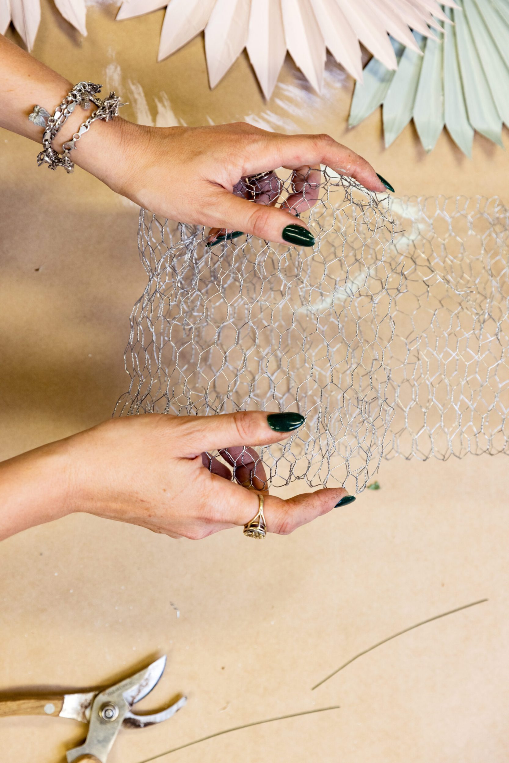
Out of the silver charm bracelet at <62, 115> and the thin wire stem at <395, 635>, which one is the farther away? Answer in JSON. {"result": "thin wire stem"}
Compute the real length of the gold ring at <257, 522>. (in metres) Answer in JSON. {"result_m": 0.022}
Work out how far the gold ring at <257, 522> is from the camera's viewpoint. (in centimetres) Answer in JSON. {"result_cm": 39.0}
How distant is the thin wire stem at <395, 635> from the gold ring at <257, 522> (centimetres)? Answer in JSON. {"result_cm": 20.2}
